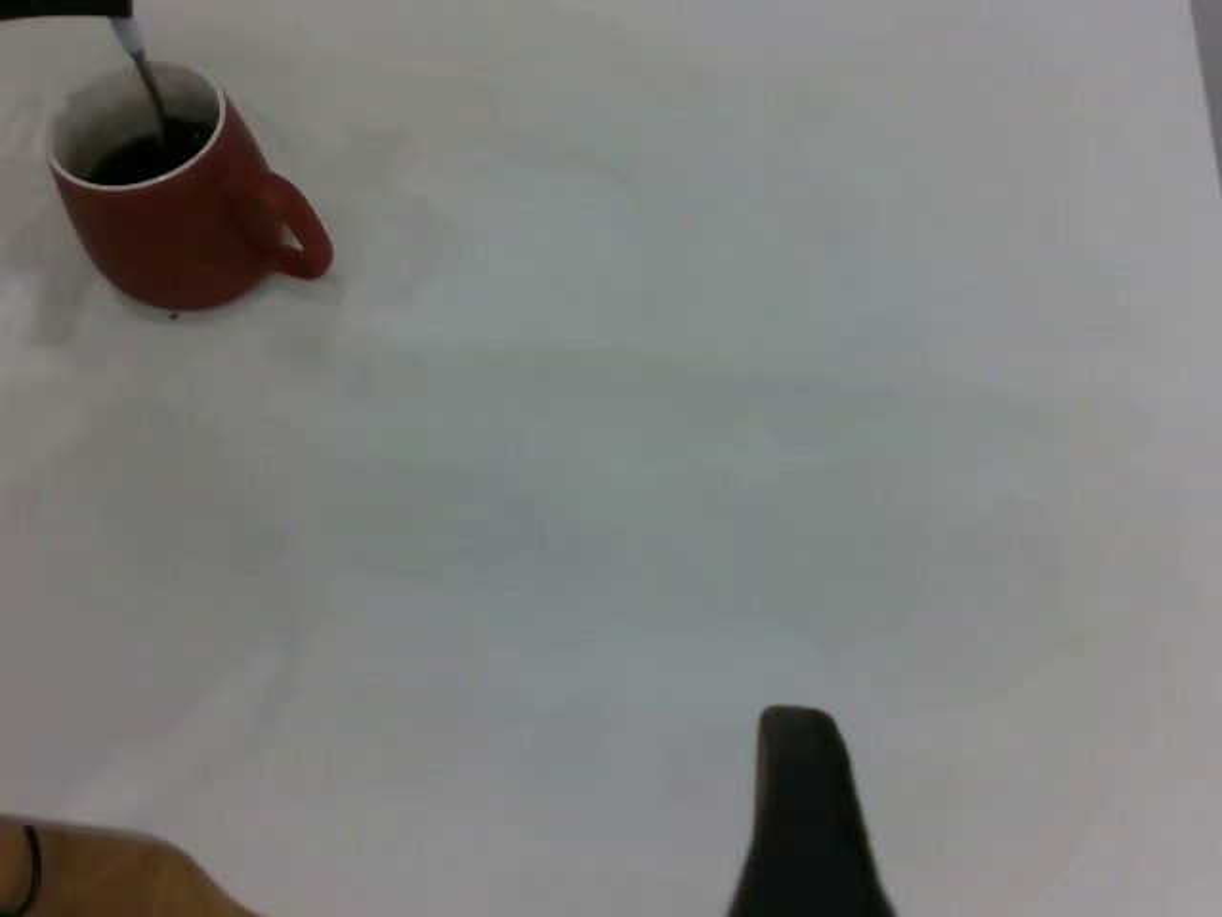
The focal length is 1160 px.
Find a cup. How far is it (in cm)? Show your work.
Position in the image: (182, 218)
Opposite edges: (84, 248), (259, 149)
Apparent size = sqrt((259 - 84)**2 + (248 - 149)**2) = 201 px
Physical size ~ 9.5 cm
Depth = focal length * physical size / apparent size = 1160 * 9.5 / 201 = 54.8 cm
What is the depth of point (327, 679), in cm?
48.3
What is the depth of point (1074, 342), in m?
0.56
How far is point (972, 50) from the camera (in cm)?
65.3
